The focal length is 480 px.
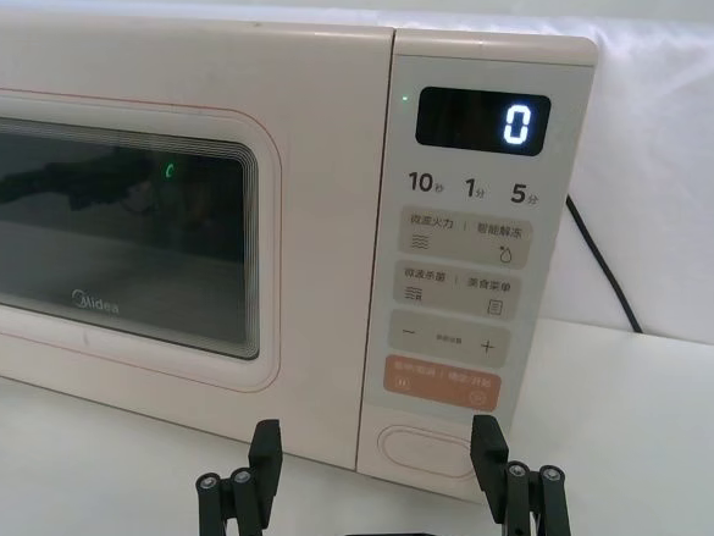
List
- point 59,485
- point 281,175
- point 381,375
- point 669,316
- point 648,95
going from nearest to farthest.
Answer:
point 281,175 → point 381,375 → point 59,485 → point 648,95 → point 669,316

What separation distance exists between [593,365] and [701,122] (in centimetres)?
23.8

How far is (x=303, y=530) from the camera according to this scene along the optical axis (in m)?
0.26

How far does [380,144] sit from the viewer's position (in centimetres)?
21.5

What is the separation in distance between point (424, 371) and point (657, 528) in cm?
17.7

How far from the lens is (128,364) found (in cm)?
30.8

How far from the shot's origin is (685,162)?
0.44 meters

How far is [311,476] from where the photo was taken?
0.981ft

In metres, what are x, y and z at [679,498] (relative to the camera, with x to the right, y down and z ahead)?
(0.205, 0.147, 0.300)

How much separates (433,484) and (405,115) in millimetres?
200

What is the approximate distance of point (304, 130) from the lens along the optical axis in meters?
0.22

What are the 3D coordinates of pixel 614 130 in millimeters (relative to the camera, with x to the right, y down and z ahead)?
(241, -129, 449)

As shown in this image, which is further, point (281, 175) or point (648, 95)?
point (648, 95)

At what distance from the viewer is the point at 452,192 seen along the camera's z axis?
0.21 m

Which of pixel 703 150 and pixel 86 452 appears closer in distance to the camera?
pixel 86 452

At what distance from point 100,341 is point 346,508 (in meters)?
0.19

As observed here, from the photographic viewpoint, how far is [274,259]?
252 mm

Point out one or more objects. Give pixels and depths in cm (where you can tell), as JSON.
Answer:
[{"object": "button", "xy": [426, 446], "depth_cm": 26.3}, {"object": "black power cord", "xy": [601, 264]}]
